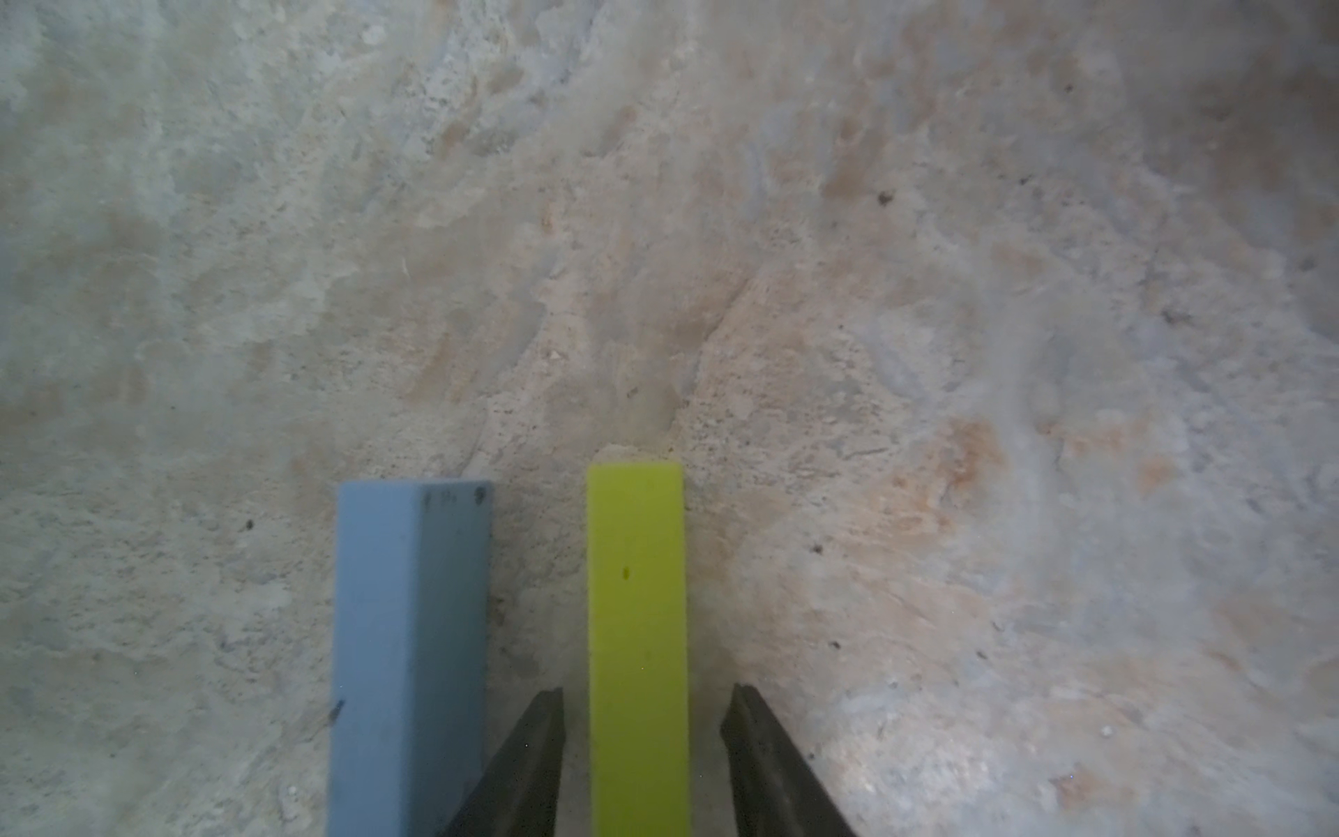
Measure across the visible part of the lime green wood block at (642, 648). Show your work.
Physical size ≈ 1.5 cm
Edges: (588, 650), (687, 648)
Apparent size = √((687 − 588)² + (650 − 648)²) = 99 px
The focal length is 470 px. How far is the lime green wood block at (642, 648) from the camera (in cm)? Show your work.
Depth = focal length × physical size / apparent size = 470 × 1.5 / 99 = 7.1 cm
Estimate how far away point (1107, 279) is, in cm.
9.3
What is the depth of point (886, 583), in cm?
9.5
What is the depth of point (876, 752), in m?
0.094
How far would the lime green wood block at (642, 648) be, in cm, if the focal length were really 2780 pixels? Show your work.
Depth = focal length × physical size / apparent size = 2780 × 1.5 / 99 = 42.1 cm
